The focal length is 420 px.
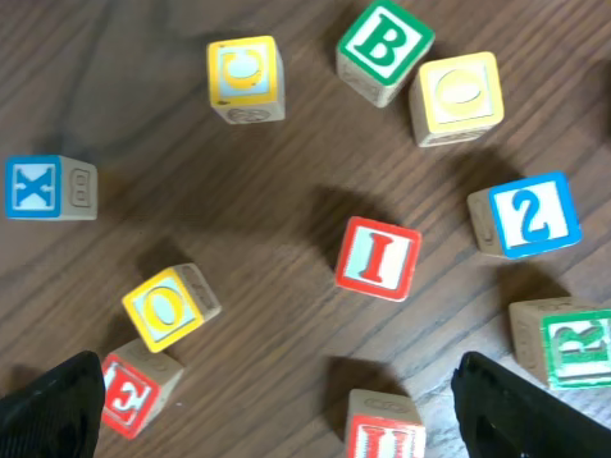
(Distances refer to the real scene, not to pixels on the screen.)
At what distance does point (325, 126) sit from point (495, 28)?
0.09 m

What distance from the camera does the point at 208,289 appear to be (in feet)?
0.68

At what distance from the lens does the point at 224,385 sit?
0.692 ft

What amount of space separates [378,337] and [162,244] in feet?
0.39

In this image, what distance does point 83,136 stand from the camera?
0.22m

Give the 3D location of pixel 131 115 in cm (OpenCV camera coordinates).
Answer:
(-9.4, -6.1, 21.7)

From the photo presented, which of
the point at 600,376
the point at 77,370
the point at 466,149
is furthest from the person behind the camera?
the point at 466,149

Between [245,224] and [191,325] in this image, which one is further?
[245,224]

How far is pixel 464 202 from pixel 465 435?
135mm

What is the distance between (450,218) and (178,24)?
172mm

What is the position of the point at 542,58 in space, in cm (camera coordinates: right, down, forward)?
(11.1, -8.0, 20.3)

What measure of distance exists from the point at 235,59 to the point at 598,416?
231 mm

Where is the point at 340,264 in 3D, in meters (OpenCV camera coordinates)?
(0.014, 0.015, 0.177)

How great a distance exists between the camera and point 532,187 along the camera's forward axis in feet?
0.56

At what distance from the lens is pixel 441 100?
0.17 meters

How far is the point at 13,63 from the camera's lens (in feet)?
0.73

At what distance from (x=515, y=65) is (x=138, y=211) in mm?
200

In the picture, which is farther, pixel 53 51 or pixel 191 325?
pixel 53 51

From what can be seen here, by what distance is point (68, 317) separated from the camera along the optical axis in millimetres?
218

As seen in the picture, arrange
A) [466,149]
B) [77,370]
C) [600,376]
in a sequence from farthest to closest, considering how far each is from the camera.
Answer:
[466,149] > [600,376] > [77,370]

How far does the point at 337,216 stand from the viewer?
0.683 feet

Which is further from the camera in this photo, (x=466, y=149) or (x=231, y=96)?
(x=466, y=149)

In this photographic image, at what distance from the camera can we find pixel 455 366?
0.665 ft
